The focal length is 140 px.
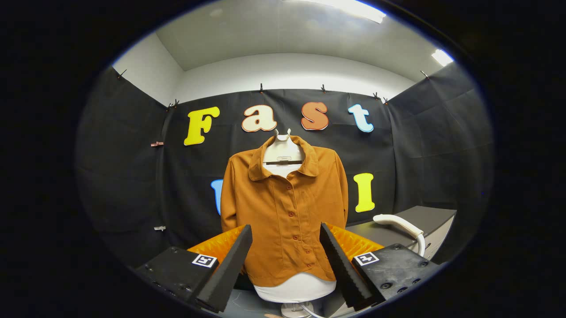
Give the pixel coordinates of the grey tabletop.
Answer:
[430,217]

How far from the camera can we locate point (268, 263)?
36.5 centimetres

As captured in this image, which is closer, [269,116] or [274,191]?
[274,191]

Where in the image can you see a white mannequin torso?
(295,287)

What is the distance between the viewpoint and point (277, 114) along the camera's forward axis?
912mm

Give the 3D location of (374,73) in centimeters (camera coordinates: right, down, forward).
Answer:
(110.1, -130.1, 118.3)

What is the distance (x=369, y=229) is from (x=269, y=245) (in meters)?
0.40

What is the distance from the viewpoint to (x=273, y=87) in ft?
3.27

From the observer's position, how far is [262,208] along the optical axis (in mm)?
422

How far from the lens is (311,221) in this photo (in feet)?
1.38

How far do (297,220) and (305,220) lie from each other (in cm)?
2.5

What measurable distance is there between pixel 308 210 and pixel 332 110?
0.88 metres

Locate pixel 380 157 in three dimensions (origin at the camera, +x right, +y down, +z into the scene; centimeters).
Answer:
(75.3, -6.8, 97.7)

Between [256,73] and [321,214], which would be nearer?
[321,214]

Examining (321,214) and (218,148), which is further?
(218,148)

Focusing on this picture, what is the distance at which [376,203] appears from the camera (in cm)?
91.6

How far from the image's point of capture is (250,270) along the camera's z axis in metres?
0.35

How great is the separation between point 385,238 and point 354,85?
1.44 metres

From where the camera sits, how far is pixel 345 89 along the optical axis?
3.519 feet
